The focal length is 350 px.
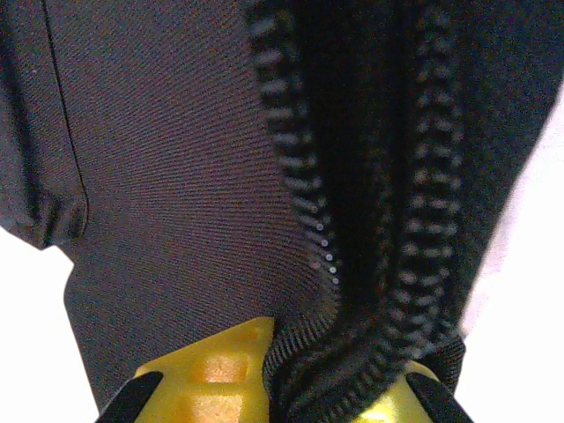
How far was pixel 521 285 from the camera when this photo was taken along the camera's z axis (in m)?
0.10

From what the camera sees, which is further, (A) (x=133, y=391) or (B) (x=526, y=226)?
(B) (x=526, y=226)

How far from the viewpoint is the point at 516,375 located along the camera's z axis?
115 millimetres

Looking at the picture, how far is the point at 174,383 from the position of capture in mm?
61

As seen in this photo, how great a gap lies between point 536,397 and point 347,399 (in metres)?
0.10

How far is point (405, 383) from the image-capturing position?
0.06 metres

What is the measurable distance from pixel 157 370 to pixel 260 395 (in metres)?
0.02

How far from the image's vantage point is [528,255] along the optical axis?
0.10 metres

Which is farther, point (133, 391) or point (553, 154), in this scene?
point (553, 154)

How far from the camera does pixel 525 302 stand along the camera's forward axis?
10.2cm

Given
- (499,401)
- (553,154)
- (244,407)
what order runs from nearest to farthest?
1. (244,407)
2. (553,154)
3. (499,401)

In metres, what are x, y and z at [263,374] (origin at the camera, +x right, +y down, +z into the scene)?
(-0.003, 0.031, 0.064)

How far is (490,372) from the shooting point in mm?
120

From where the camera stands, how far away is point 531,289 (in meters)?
0.10

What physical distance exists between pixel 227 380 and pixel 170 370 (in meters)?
0.01

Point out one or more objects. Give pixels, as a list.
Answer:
- zipper track (304,220)

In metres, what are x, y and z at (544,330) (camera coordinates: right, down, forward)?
(0.080, 0.036, 0.103)

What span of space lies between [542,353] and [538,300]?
2.1 cm
